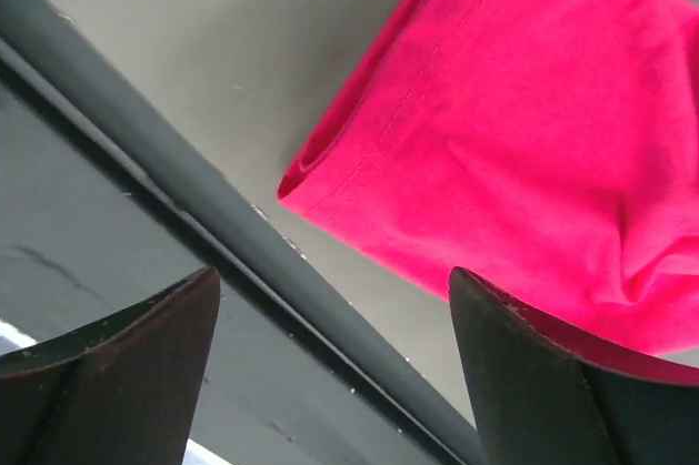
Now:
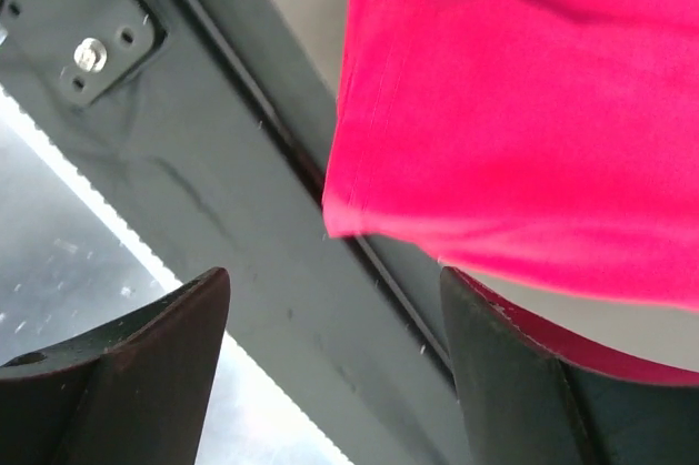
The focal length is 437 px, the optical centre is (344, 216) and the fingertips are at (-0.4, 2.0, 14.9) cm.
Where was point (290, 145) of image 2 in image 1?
[171, 206]
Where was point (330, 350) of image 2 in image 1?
[257, 407]
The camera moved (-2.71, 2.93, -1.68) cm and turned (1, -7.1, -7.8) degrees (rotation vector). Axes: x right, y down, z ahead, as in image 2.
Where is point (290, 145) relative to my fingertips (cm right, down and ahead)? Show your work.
Same point in image 1: (171, 206)
Lens distortion: small
Corrected for the turn = (171, 206) rotated by (-1, 7.1, 7.8) degrees = (233, 195)
Disparity in x = 233 − 290 = -57 px
Pixels from centre = 233 − 344 = -111 px
Depth = (focal length × move right − pixels from centre × move ahead) / disparity = (437 × (-2.71) − (-111) × (-1.68)) / (-57) = (-1184.27 − 186.48) / (-57) = -1370.75 / (-57) = 24.0 cm
Right of the camera = (x − centre x) × depth / focal length = (290 − 344) × 24.0 / 437 = -3.0 cm
Down from the camera = (y − centre y) × depth / focal length = (145 − 216) × 24.0 / 437 = -3.9 cm
From the fingertips = (right, down, depth) − fingertips = (-3.0, -3.9, 24.0) − (-0.4, 2.0, 14.9) = (-2.6, -5.9, 9.1) cm
Is that point where the fingertips would close? no
